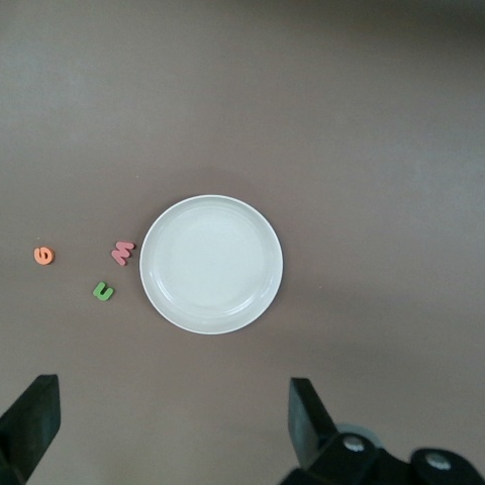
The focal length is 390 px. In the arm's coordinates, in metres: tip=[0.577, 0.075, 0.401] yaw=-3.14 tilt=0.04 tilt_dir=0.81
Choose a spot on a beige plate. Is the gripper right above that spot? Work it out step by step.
Beige plate: at (211, 263)
Where the gripper would land: (200, 245)
Gap right in the image ≈ 0.015 m
Gap up in the image ≈ -0.025 m
Image right, in the arm's axes = (cos(yaw), sin(yaw)) = (cos(-3.14), sin(-3.14)) = (-1.000, -0.002)
Image up, in the arm's axes = (-sin(yaw), cos(yaw)) = (0.002, -1.000)
Move = gap right · image right + gap up · image up = 0.015 · (-1.000, -0.002) + (-0.025) · (0.002, -1.000) = (-0.015, 0.025) m
Target = tip + move = (0.577, 0.075) + (-0.015, 0.025) = (0.562, 0.100) m
Length of the move = √((-0.015)² + 0.025²) = 0.029 m
Lined up (within 0.02 m)? 0.029 ≥ 0.02, so no
